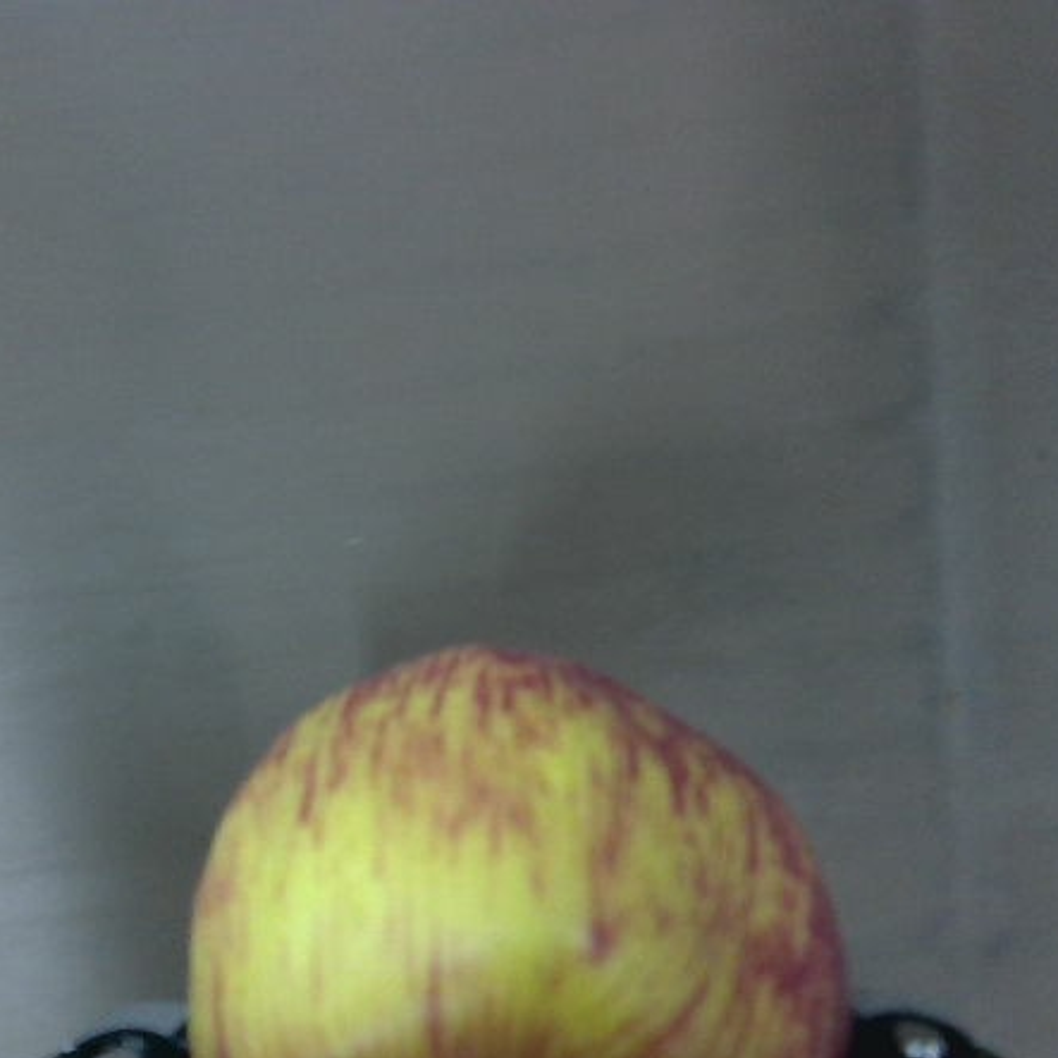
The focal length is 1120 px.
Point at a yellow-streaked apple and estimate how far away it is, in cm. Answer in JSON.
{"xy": [505, 908], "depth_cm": 10.0}
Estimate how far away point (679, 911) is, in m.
0.103
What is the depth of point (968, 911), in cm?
21.6
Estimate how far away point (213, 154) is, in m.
0.206
